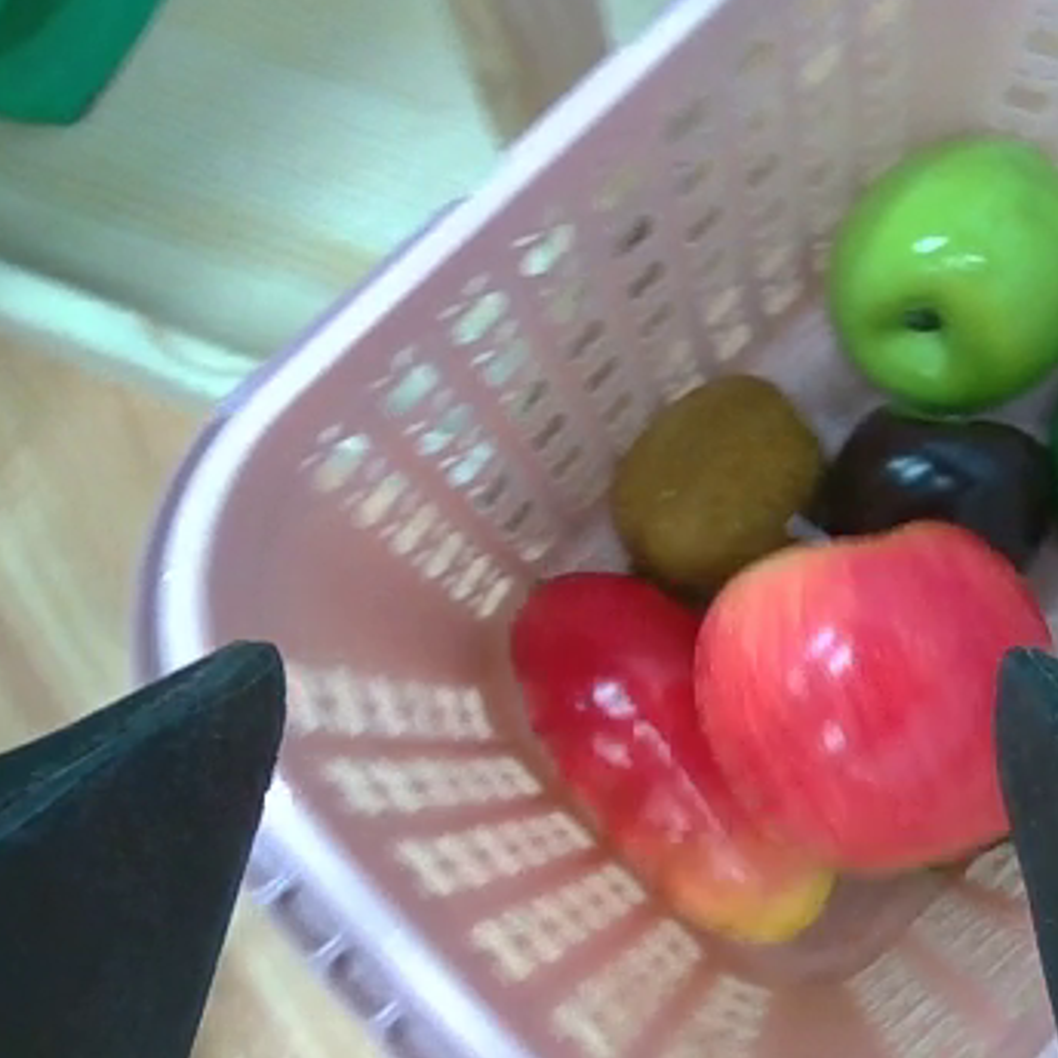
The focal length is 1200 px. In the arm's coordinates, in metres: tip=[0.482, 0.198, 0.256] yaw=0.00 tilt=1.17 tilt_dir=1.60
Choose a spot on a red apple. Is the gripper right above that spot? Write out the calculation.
Red apple: at (850, 656)
Going straight down, the gripper lands at: (696, 796)
Gap right in the picture: about 0.036 m
Gap up in the picture: about 0.023 m
Picture right, in the arm's axes = (cos(yaw), sin(yaw)) = (cos(0.00), sin(0.00)) = (1.000, 0.000)
Picture up, in the arm's axes = (-sin(yaw), cos(yaw)) = (0.000, 1.000)
Move = gap right * picture right + gap up * picture up = 0.036 * (1.000, 0.000) + 0.023 * (0.000, 1.000) = (0.036, 0.023) m
New position = tip + move = (0.482, 0.198) + (0.036, 0.023) = (0.518, 0.221) m
Length of the move = sqrt(0.036^2 + 0.023^2) = 0.043 m
Lined up (within 0.02 m)? 0.043 >= 0.02, so no
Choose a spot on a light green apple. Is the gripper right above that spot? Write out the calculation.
Light green apple: at (958, 290)
Going straight down, the gripper lands at: (696, 796)
Gap right in the picture: about 0.074 m
Gap up in the picture: about 0.138 m
Picture right, in the arm's axes = (cos(yaw), sin(yaw)) = (cos(0.00), sin(0.00)) = (1.000, 0.000)
Picture up, in the arm's axes = (-sin(yaw), cos(yaw)) = (0.000, 1.000)
Move = gap right * picture right + gap up * picture up = 0.074 * (1.000, 0.000) + 0.138 * (0.000, 1.000) = (0.074, 0.138) m
New position = tip + move = (0.482, 0.198) + (0.074, 0.138) = (0.556, 0.336) m
Length of the move = sqrt(0.074^2 + 0.138^2) = 0.157 m
Lined up (within 0.02 m)? 0.157 >= 0.02, so no
